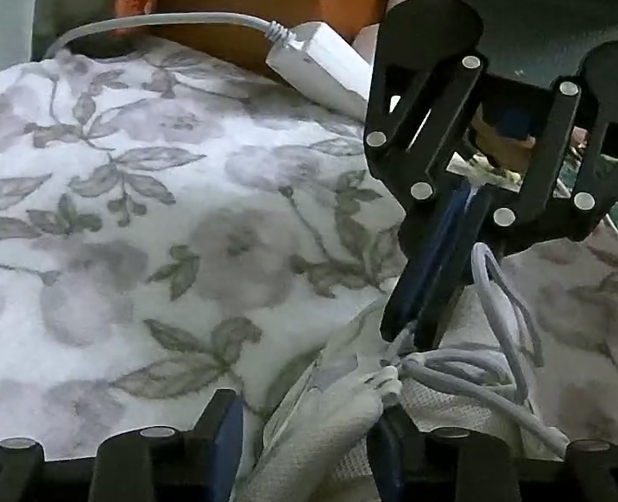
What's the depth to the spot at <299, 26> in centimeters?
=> about 41.9 centimeters
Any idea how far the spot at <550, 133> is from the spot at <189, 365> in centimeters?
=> about 16.8 centimeters
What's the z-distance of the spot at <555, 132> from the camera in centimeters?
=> about 21.0 centimeters
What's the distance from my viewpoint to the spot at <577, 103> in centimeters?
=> about 21.5 centimeters
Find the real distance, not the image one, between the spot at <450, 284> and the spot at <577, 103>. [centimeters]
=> about 8.6 centimeters
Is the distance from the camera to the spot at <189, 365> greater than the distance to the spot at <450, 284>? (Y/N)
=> Y
